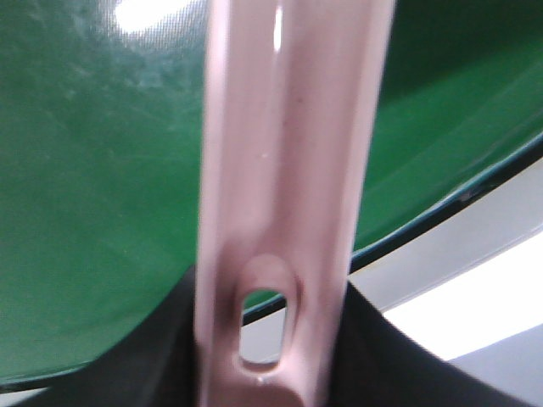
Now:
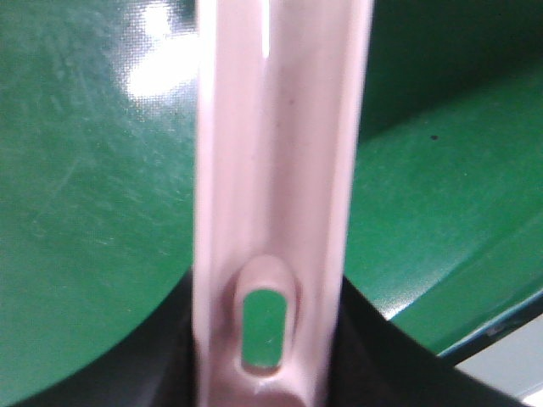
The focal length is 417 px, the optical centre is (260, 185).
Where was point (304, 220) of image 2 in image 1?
moved
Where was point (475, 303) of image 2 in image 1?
[453, 162]
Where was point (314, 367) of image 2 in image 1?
moved
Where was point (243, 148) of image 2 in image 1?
moved
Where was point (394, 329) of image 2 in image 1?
on the gripper
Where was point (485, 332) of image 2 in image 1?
[461, 200]
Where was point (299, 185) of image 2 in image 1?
moved
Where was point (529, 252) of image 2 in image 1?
[524, 91]
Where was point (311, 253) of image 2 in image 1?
moved
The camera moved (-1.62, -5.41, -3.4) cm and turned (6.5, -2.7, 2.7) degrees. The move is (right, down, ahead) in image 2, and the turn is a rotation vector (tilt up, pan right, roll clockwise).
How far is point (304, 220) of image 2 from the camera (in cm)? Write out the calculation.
Same point in image 1: it moved, so can't triangulate
Estimated depth ~ 10.6 cm
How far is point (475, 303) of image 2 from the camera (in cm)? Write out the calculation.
Same point in image 1: (453, 162)
Lens distortion: small
Corrected for the turn = (453, 162) rotated by (-6.5, 2.7, -2.7) degrees = (477, 200)
Shift in y = 200 - 303 = -103 px
Pixels from centre = 200 - 185 = 15 px
Depth = (focal length * move down - pixels from centre * move ahead) / shift = (417 * (-5.41) - 15 * (-3.4)) / (-103) = (-2255.97 - (-51)) / (-103) = -2204.97 / (-103) = 21.4 cm
